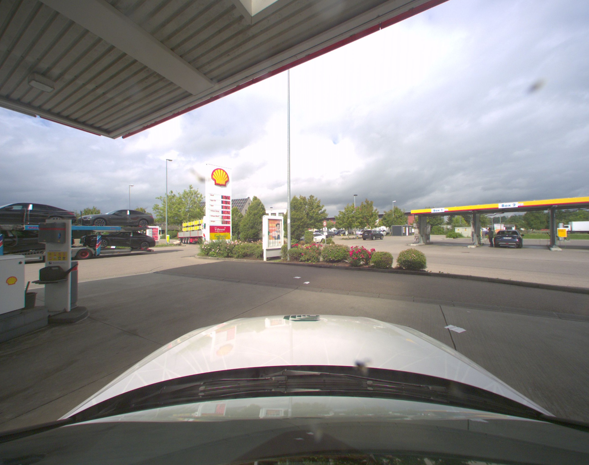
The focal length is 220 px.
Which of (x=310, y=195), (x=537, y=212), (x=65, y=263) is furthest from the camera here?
(x=310, y=195)

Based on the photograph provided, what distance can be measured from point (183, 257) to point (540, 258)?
22.6 metres

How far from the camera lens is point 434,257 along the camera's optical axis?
13.9m

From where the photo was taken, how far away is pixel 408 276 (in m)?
7.46

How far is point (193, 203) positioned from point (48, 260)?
212ft

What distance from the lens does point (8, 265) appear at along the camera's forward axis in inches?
128

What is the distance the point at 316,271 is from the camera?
29.3 feet

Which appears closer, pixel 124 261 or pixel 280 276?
pixel 280 276

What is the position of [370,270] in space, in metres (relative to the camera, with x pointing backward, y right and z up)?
(-8.80, 2.86, -1.54)

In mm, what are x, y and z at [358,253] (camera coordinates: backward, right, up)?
(-9237, 2508, -946)

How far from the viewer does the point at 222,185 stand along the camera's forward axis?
1778cm

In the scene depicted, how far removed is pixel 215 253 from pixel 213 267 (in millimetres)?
4528

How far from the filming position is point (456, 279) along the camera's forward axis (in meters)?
6.91

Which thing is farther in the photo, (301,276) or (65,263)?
(301,276)

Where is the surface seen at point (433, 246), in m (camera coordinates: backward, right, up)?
(-21.28, 13.01, -1.46)

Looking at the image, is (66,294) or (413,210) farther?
(413,210)

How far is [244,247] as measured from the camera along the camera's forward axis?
46.0ft

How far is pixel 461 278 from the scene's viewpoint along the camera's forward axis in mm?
7031

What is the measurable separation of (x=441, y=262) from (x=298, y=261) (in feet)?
25.3

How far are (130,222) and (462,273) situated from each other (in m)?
22.1

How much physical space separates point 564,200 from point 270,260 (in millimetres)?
20953

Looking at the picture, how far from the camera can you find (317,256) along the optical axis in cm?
1071

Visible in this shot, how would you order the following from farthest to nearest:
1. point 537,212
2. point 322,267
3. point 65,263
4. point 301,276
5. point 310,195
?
point 310,195, point 537,212, point 322,267, point 301,276, point 65,263
